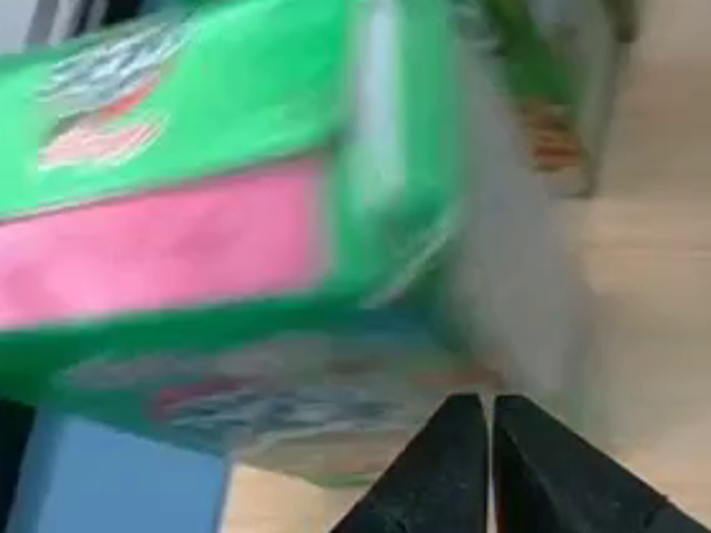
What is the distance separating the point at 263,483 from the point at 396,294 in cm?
14.2

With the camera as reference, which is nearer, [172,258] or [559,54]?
[172,258]

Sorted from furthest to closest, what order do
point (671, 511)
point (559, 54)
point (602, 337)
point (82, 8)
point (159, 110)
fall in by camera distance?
point (82, 8), point (602, 337), point (559, 54), point (159, 110), point (671, 511)

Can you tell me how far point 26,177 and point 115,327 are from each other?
21 mm

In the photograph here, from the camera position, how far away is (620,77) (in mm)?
212

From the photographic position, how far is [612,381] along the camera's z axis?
182 millimetres

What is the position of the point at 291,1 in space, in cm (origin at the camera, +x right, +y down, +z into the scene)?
(-0.7, -2.8, 9.0)

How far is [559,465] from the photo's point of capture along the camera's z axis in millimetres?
81

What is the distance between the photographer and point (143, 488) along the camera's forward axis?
10.80 inches

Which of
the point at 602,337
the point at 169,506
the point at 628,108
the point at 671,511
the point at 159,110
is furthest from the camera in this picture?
the point at 169,506

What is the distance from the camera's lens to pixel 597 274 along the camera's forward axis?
19.4 centimetres

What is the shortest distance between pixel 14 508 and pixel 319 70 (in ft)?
0.859

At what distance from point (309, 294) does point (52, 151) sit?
0.037m

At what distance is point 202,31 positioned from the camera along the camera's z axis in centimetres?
9.3

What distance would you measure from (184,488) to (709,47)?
0.202 meters

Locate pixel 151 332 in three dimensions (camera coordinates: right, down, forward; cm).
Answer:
(-2.1, 0.7, 8.9)

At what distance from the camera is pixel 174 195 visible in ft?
0.281

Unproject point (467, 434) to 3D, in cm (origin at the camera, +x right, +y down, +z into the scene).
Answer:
(1.2, 1.9, 9.0)

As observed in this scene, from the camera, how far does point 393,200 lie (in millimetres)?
80

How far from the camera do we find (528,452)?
84 millimetres

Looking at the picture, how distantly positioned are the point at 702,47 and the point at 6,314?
0.589 ft

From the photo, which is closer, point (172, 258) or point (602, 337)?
point (172, 258)

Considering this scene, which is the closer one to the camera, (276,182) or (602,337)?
(276,182)
